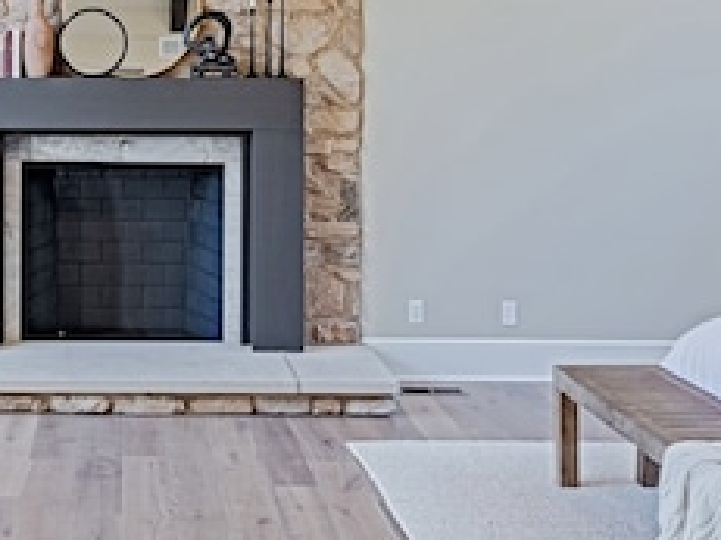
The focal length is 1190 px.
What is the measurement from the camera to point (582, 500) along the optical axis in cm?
434

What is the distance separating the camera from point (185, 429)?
16.4ft

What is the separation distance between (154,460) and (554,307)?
2.43m

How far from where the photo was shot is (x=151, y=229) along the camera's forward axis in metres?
5.97

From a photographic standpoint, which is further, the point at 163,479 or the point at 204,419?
the point at 204,419

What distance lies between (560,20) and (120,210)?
7.75 ft

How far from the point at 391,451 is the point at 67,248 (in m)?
2.06

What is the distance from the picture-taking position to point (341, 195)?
19.5 ft

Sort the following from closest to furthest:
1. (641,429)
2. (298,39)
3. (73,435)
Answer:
(641,429) → (73,435) → (298,39)

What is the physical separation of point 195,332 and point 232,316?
0.94ft

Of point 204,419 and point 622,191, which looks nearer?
point 204,419

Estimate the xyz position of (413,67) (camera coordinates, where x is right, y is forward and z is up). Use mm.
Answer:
(248, 5935, 997)

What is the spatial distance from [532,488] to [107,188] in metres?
2.59

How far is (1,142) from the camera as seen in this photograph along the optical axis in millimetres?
5477

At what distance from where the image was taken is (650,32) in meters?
6.13

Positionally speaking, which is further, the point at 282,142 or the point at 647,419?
the point at 282,142

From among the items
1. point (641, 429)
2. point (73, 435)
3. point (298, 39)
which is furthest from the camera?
point (298, 39)

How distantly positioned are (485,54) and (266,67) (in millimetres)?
1074

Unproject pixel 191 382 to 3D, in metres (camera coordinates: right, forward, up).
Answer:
(-0.74, 5.20, -0.49)

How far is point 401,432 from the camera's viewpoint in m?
5.16

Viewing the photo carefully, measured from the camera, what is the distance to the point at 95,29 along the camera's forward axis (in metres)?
5.62

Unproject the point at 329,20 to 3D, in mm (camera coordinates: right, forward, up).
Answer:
(-154, 5826, 1220)

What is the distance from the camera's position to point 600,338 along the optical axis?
247 inches
